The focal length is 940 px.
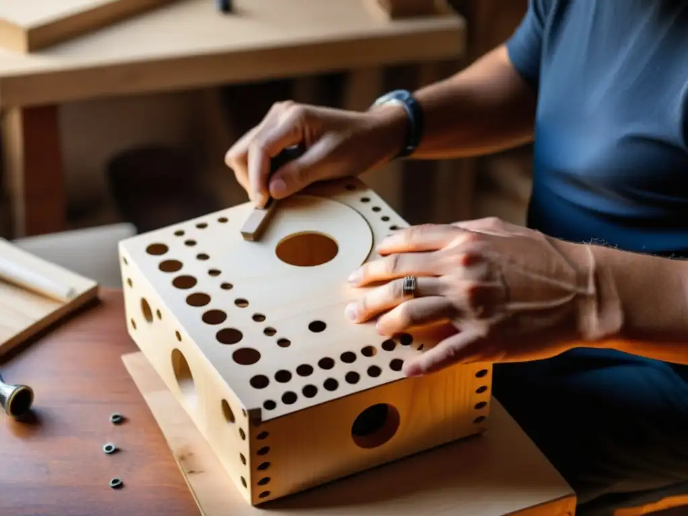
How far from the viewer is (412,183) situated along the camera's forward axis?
7.11 feet

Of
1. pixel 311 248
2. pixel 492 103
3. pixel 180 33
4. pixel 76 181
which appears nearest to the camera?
pixel 311 248

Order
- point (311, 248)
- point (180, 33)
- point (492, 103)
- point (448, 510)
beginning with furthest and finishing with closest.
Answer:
point (180, 33), point (492, 103), point (311, 248), point (448, 510)

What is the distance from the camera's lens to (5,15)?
145cm

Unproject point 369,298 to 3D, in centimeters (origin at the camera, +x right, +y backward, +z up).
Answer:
(2, -85, -4)

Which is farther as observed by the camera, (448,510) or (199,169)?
(199,169)

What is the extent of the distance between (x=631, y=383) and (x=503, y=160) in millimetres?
1215

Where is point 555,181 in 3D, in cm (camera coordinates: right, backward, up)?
(26, -114, 9)

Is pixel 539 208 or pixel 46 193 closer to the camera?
pixel 539 208

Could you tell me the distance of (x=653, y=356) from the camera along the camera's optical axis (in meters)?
0.90

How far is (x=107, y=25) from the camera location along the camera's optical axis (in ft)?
5.07

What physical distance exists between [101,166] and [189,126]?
0.21m

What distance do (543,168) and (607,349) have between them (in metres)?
0.24

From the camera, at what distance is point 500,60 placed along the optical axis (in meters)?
1.28

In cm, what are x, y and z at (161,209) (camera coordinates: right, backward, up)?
(-42, -216, 11)

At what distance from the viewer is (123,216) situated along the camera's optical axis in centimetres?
214

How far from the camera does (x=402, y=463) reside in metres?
0.90

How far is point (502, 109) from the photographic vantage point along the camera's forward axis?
4.16 ft

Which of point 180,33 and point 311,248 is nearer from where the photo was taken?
point 311,248

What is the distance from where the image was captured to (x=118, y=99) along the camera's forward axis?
6.57ft

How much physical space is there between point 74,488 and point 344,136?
484mm

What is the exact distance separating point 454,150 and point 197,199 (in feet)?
3.38

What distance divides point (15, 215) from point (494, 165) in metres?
1.07
